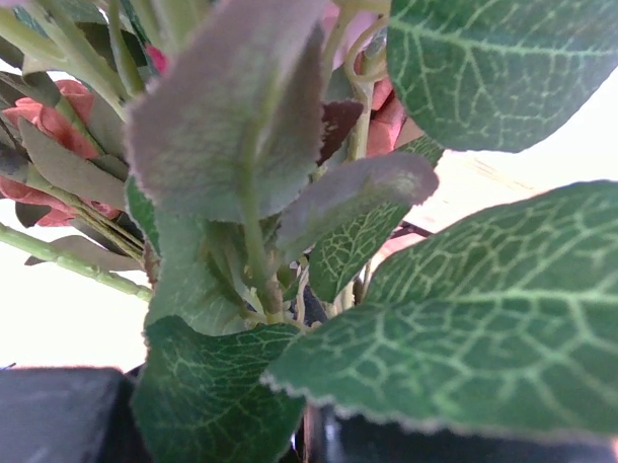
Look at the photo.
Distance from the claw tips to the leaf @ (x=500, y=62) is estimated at 0.098 m.
